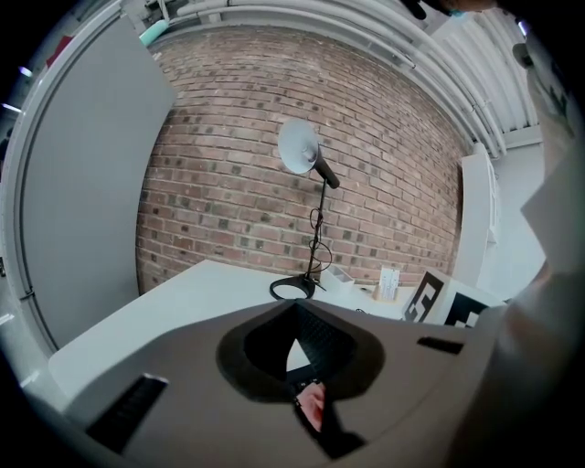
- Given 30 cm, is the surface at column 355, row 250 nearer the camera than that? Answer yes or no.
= No.
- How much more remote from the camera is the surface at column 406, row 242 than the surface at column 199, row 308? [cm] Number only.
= 44.2
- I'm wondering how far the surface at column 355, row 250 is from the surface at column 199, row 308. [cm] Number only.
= 64.6
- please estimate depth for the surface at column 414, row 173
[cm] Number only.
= 66.4
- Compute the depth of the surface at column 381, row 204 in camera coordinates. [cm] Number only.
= 64.0
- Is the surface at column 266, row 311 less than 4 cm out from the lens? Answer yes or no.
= No.
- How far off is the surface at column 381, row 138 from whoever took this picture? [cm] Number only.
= 61.1
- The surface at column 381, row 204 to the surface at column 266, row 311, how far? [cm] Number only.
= 76.0
